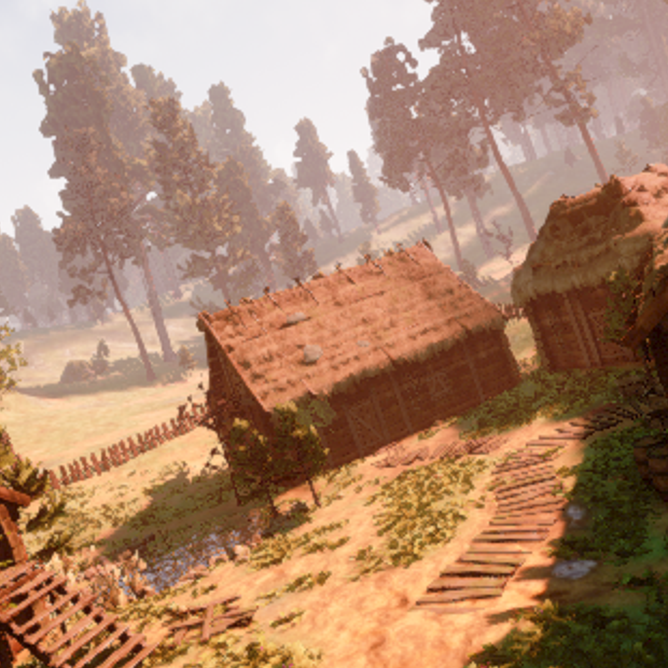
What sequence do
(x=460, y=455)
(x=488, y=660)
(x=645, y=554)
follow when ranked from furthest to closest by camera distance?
1. (x=460, y=455)
2. (x=645, y=554)
3. (x=488, y=660)

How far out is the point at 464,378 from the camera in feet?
104

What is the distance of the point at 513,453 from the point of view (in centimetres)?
1967

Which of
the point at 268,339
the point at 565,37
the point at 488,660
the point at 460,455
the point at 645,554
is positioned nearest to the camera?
the point at 488,660

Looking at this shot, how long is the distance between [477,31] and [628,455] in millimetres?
69089

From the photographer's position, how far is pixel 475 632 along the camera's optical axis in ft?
34.9

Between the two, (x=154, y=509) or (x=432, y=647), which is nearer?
(x=432, y=647)

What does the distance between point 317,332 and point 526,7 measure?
6541 cm

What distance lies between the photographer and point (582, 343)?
90.0ft

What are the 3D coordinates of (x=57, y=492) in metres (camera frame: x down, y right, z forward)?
(8.27, -14.56, 35.17)

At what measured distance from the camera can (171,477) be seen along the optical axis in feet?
118

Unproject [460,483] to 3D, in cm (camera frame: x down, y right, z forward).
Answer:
(399, 329, 1880)

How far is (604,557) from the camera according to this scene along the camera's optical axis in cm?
1240

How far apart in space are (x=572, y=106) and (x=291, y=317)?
54.7 m

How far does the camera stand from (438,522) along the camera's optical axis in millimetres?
16402

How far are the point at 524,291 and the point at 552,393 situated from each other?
15.4 feet

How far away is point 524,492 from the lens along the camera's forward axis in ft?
54.2

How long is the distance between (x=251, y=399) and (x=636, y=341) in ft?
64.3

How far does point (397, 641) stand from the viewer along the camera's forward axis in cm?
1139

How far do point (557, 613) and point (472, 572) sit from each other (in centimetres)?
283

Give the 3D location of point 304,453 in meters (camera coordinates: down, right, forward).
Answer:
(4.03, -1.06, 23.34)

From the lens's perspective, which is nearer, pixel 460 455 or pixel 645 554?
pixel 645 554

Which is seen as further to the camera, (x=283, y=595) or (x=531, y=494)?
(x=531, y=494)
